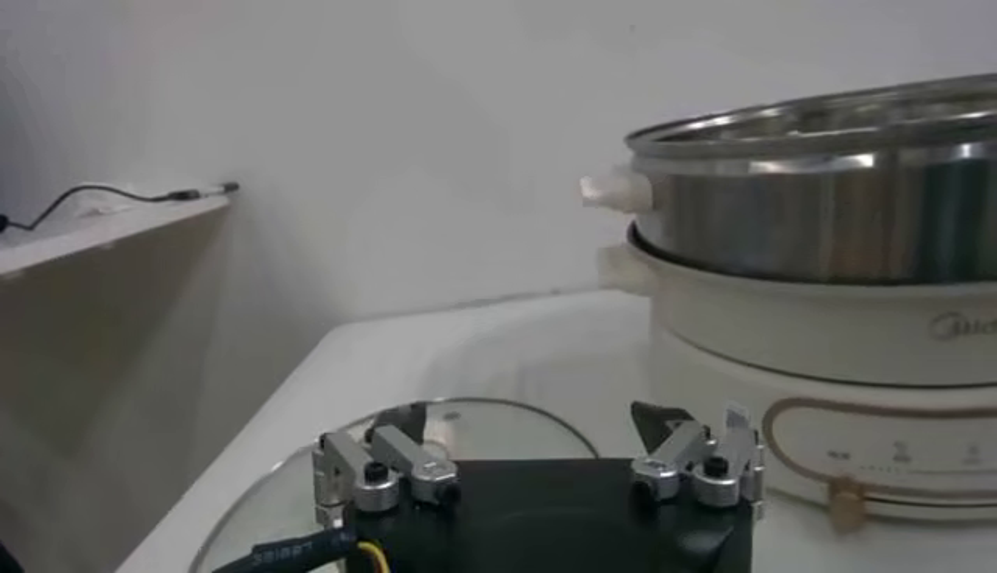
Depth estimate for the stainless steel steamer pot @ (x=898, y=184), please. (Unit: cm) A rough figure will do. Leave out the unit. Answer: 22
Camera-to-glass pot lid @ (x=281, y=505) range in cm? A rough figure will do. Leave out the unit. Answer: 38
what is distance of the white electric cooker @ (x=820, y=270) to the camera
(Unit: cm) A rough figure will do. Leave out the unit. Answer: 25
